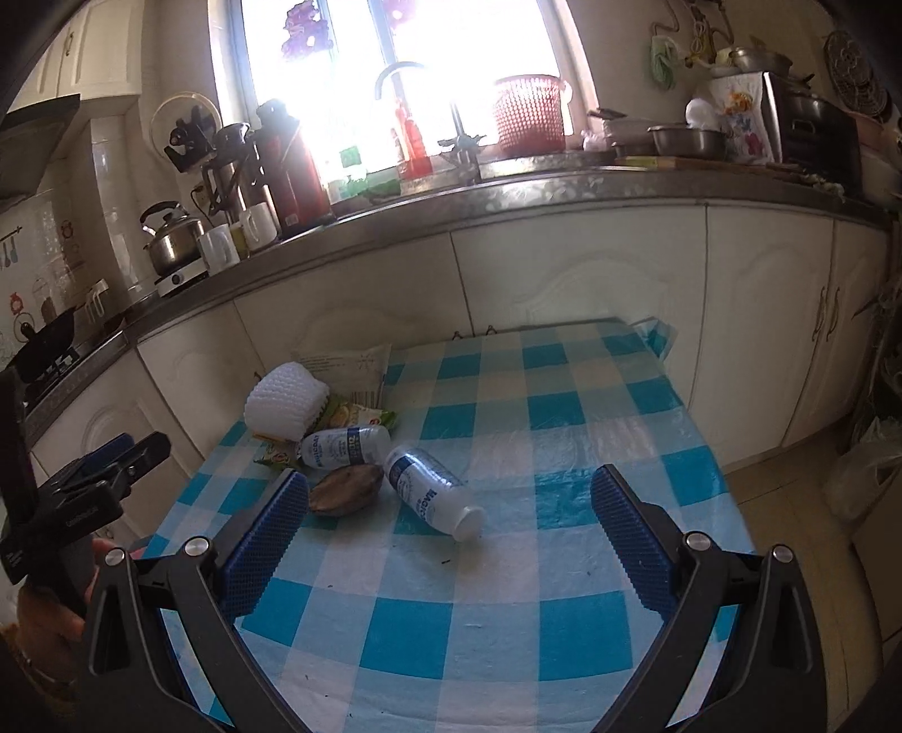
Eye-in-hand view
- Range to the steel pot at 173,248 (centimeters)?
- around 69.4 cm
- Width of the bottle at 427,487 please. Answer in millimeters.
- around 39 mm
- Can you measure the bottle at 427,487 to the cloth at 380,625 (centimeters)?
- around 10.7 cm
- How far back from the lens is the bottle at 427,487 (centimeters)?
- around 23.9 cm
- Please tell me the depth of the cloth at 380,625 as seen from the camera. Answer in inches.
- around 7.2 in
